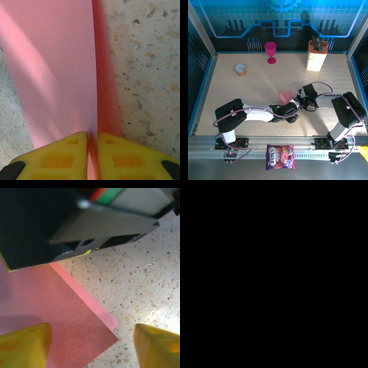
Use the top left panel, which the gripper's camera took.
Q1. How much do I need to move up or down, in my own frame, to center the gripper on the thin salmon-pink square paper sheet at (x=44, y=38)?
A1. Up: 1.6 inches

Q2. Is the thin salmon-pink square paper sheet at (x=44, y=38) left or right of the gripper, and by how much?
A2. Left: 1.0 inches

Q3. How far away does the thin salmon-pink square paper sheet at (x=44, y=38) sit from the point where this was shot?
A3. 4.1 inches

